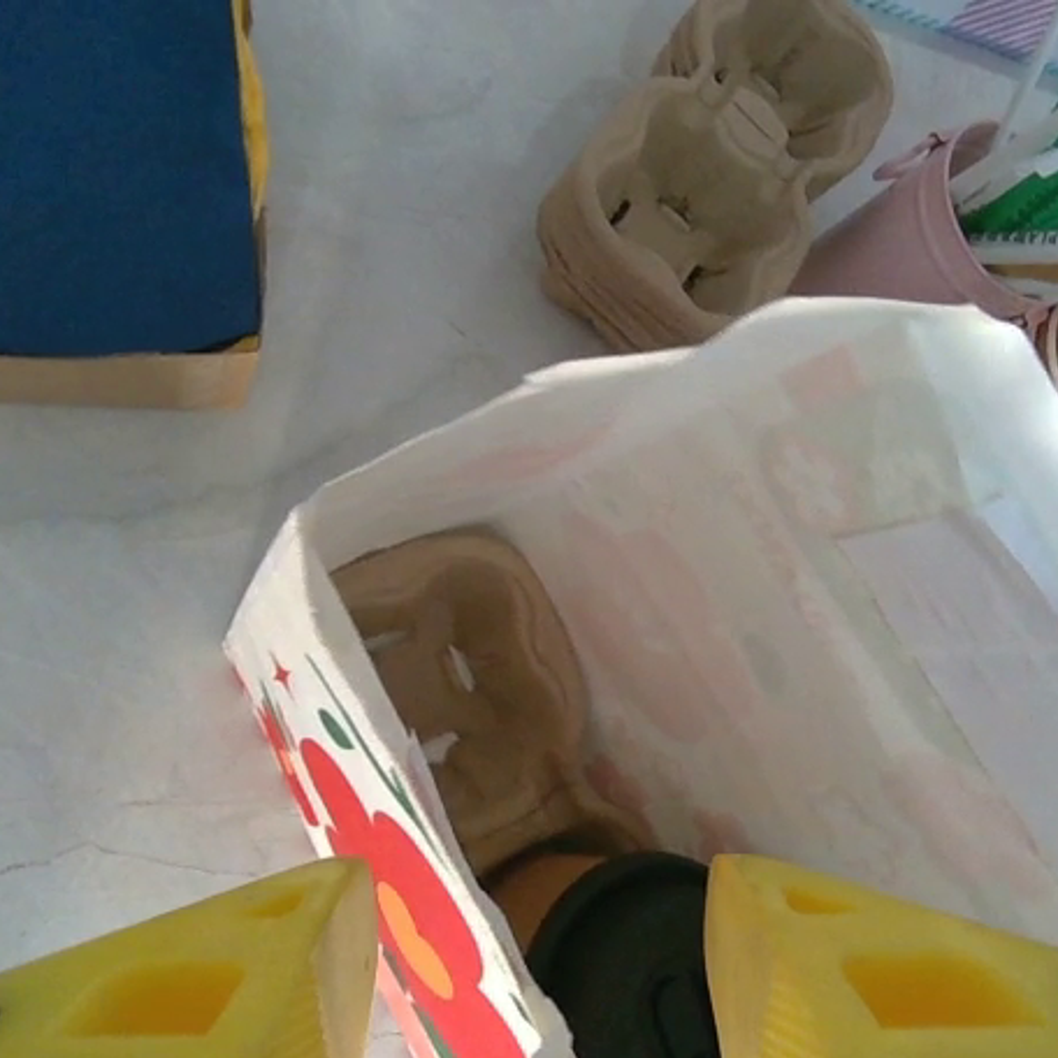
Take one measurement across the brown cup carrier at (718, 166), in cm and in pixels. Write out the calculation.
Real size ~ 10.0 cm
Edges: (630, 98), (810, 237)
Size in the image = sqrt((810 - 630)**2 + (237 - 98)**2) = 227 px
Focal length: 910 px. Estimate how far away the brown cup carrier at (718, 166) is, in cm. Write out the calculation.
Distance = focal length * real size / size in the image = 910 * 10.0 / 227 = 40.1 cm
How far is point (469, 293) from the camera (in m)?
0.425
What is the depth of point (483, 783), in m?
0.337
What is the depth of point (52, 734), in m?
0.318
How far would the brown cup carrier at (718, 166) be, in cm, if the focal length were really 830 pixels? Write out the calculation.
Distance = focal length * real size / size in the image = 830 * 10.0 / 227 = 36.6 cm
